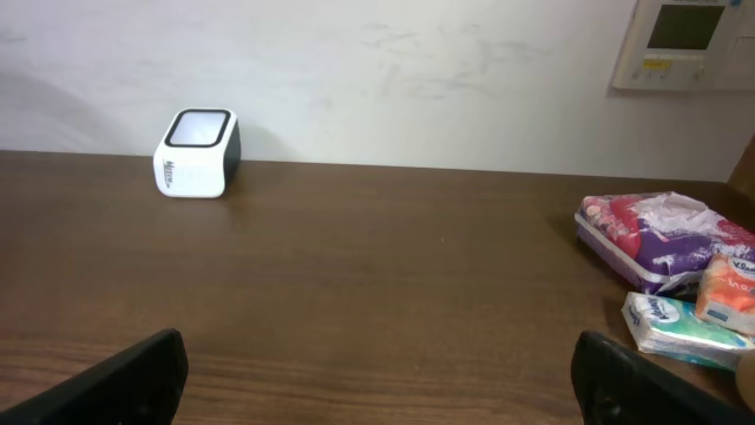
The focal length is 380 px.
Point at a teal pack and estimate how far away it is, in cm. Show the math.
Position in the image: (676, 327)
Endpoints: (680, 360), (693, 306)
Size in the image = sqrt((693 - 680)^2 + (360 - 306)^2) = 56 px
True size: about 4.5 cm
Depth = focal length * true size / size in the image = 380 * 4.5 / 56 = 30.5 cm
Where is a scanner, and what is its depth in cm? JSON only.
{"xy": [198, 152], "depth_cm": 48.8}
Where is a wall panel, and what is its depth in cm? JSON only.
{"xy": [683, 43], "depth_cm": 51.0}
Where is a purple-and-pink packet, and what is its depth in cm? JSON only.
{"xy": [661, 236], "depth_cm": 35.2}
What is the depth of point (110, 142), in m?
0.62
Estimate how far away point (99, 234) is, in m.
0.43
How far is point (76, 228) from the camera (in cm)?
43.8
